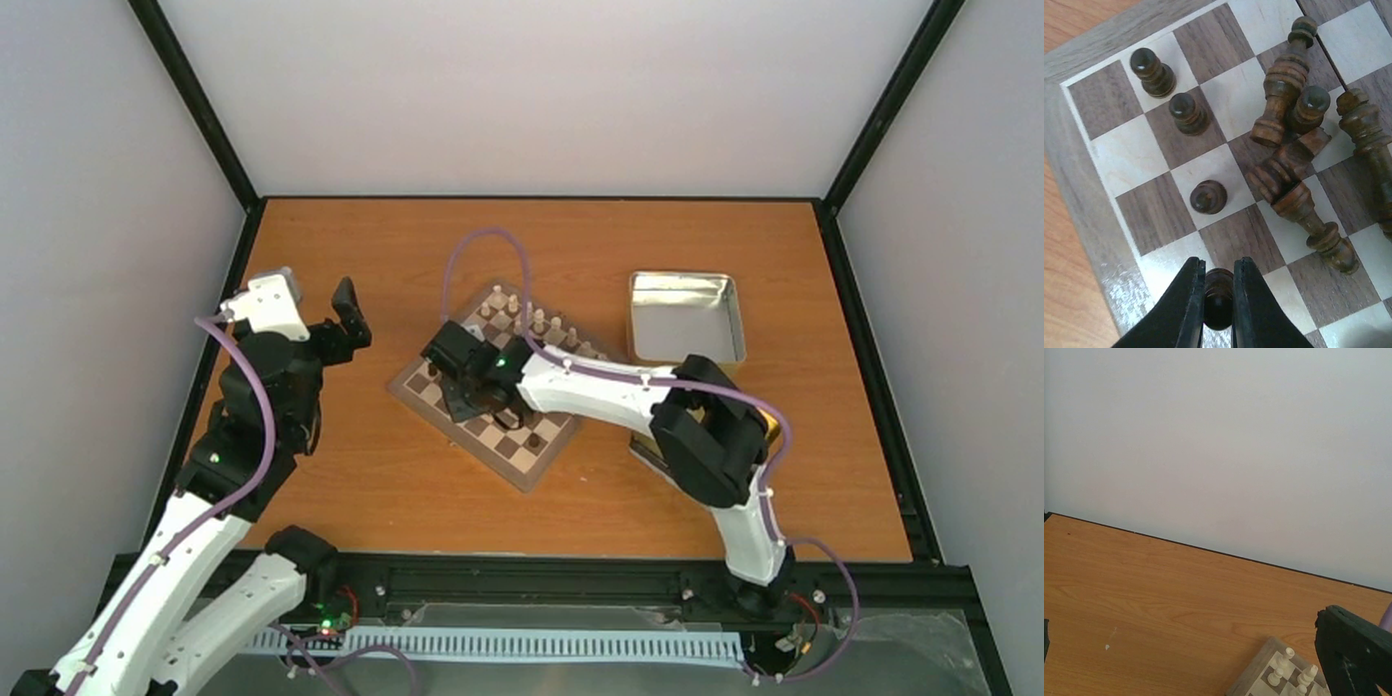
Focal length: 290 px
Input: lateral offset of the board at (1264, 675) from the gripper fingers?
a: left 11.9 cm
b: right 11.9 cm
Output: b
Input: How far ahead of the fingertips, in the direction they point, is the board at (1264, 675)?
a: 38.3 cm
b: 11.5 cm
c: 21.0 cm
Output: c
